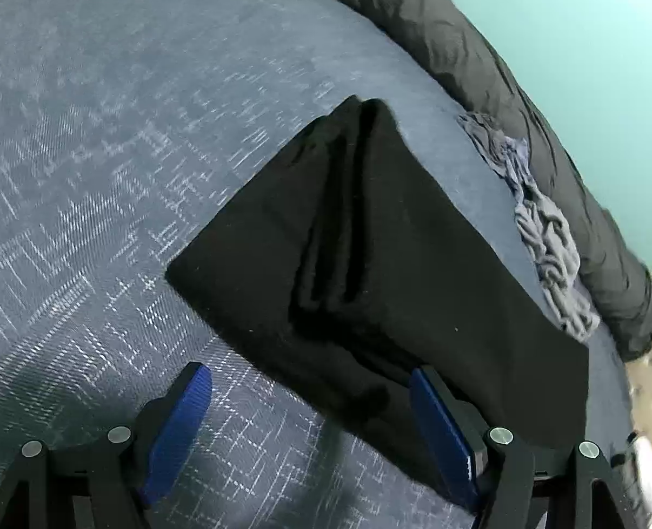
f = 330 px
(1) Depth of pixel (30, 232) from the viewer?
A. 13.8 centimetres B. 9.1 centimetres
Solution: B.
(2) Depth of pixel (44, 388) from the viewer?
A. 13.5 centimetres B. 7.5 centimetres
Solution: B.
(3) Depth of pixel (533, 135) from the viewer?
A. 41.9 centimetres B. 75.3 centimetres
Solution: B.
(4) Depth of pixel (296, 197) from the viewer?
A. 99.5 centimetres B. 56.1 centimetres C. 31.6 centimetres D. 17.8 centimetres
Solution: D.
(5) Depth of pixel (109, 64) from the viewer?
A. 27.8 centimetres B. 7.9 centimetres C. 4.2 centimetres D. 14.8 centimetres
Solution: D.
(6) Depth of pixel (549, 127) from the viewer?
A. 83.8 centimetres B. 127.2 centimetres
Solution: A.
